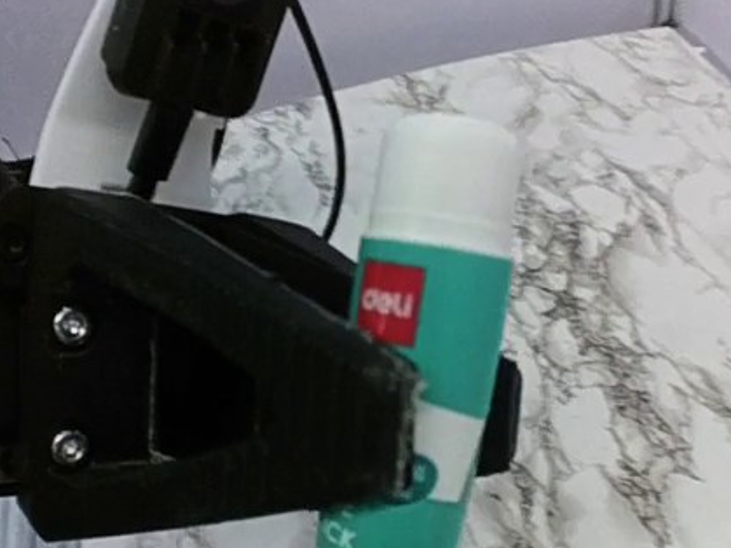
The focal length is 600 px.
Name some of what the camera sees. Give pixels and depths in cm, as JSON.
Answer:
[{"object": "green-and-white glue stick", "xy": [437, 313], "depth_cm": 6.5}]

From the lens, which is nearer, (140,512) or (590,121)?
(140,512)

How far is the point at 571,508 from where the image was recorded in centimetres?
33.9

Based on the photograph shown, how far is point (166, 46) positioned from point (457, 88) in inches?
21.72

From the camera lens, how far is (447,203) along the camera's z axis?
0.218 feet

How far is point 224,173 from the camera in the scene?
0.60 meters

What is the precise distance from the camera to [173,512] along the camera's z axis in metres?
0.08

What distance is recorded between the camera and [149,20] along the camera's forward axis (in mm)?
114

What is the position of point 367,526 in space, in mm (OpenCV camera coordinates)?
(0, 29, 66)

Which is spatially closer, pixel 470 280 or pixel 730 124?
pixel 470 280

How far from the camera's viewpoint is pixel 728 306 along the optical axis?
407 millimetres

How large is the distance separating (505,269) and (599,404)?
35.3 cm

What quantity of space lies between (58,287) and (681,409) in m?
0.39

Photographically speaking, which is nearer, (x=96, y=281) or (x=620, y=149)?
(x=96, y=281)

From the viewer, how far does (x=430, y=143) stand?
0.07 meters

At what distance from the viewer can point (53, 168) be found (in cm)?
13.0

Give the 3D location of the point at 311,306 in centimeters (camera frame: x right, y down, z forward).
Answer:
(-0.6, 0.4, 7.2)

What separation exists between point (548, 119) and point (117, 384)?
1.828 ft
